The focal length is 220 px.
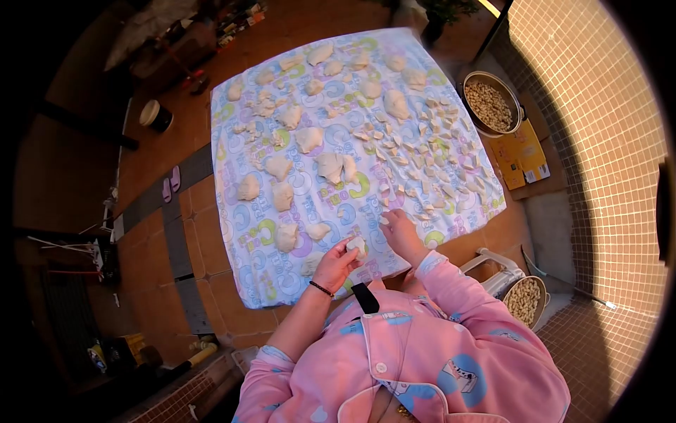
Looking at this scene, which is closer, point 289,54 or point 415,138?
point 415,138

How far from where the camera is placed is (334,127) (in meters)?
0.625

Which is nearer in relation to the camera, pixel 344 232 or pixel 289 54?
pixel 344 232

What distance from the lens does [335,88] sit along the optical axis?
2.104 feet

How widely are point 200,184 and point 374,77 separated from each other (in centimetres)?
154.4

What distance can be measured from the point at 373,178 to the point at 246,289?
524mm

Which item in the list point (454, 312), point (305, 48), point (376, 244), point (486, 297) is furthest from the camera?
point (305, 48)

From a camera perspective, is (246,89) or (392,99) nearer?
(392,99)

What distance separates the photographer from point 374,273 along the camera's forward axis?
0.573 m

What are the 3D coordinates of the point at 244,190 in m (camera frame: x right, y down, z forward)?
(-0.308, -0.071, 0.631)

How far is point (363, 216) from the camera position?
59.5 cm

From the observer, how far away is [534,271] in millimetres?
1014

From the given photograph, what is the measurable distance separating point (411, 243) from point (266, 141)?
53.8cm

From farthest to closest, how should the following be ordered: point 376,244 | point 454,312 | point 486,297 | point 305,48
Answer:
point 305,48 → point 376,244 → point 454,312 → point 486,297

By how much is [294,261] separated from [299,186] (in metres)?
0.222

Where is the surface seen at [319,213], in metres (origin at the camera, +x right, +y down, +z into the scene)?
(-0.064, 0.002, 0.614)

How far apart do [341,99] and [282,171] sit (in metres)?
0.298

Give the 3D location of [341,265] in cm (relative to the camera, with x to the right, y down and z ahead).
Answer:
(-0.2, 10.5, 42.8)

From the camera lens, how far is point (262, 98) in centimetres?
67.6

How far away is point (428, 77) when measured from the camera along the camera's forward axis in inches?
24.30

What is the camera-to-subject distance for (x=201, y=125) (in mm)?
1684

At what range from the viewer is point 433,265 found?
0.400m

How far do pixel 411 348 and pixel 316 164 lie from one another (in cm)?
53.4
